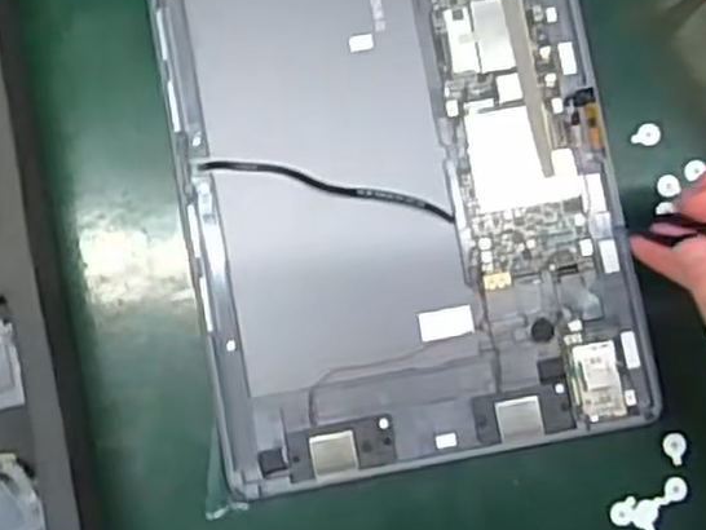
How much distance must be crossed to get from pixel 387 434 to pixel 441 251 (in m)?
0.07

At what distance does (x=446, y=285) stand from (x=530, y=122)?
0.237 feet

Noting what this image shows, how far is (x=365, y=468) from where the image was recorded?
1.158 ft

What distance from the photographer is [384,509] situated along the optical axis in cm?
37.9

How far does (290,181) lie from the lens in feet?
1.17

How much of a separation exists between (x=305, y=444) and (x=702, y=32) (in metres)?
0.24

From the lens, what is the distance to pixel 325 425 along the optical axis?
0.35 metres

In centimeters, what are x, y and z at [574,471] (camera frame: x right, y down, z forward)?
(9.1, 8.4, 38.2)

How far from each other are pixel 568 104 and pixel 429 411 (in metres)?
0.13

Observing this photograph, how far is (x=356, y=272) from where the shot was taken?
0.36m

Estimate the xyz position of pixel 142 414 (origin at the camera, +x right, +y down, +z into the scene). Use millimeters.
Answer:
(-87, 61, 385)

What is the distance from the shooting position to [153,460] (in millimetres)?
384

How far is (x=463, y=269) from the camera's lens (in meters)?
0.36

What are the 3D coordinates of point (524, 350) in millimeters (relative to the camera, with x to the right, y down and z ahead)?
(66, 33, 357)

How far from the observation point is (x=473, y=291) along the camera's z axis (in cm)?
35.6

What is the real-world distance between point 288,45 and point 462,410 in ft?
0.52

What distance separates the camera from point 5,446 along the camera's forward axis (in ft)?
1.20

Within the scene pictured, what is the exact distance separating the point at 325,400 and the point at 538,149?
0.420ft
